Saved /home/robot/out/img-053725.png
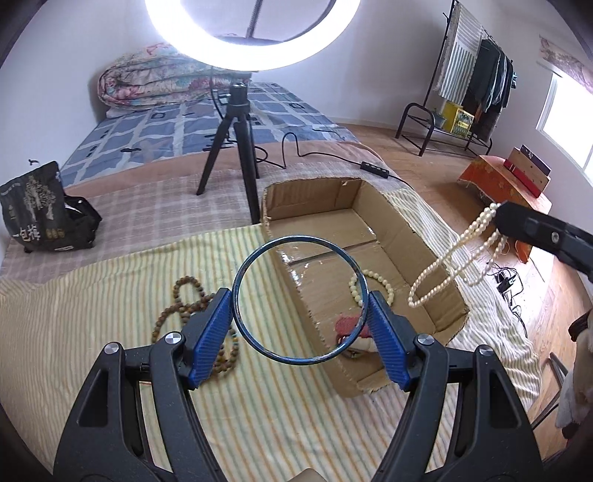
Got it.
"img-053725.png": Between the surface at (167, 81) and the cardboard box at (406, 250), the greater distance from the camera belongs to the surface at (167, 81).
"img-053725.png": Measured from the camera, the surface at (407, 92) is 1.668 m away.
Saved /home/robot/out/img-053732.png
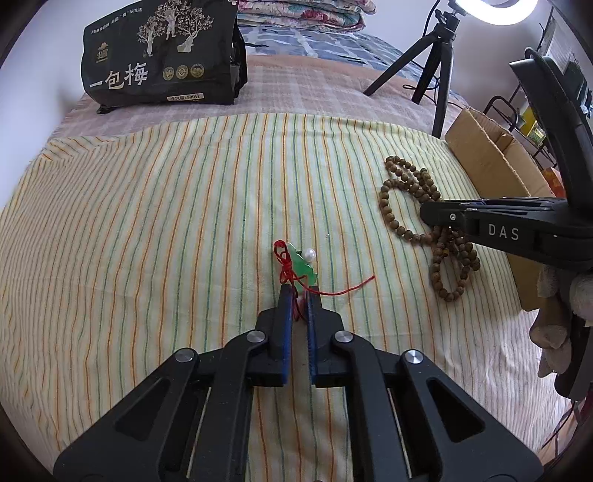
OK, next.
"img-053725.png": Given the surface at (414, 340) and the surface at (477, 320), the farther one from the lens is the surface at (477, 320).
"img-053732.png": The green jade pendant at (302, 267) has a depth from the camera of 0.130 m.
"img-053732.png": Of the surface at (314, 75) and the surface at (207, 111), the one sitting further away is the surface at (314, 75).
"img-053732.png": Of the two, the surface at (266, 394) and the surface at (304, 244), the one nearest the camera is the surface at (266, 394).
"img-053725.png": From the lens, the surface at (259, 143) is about 0.553 m away.
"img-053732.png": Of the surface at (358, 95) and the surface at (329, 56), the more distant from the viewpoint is the surface at (329, 56).
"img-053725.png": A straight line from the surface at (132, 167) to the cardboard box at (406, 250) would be 0.574 m long.
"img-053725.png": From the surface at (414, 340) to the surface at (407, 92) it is 2.327 m.
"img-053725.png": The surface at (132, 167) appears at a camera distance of 0.412 m.
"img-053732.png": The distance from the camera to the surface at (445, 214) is 0.144 m.
